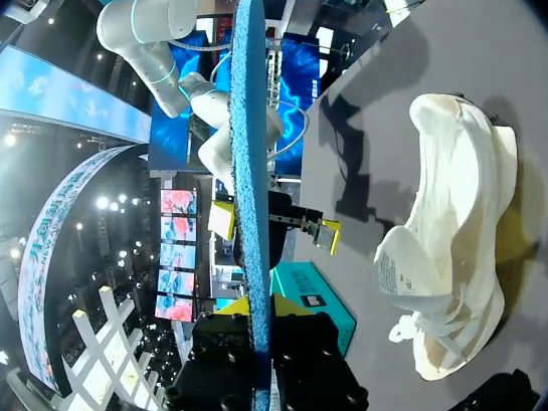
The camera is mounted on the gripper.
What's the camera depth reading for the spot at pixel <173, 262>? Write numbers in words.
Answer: six hundred forty-nine centimetres
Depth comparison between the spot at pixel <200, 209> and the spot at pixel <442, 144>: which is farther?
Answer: the spot at pixel <200, 209>
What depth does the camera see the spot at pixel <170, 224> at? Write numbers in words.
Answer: six hundred forty-two centimetres
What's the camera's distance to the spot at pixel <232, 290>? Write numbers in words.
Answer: six hundred sixty centimetres
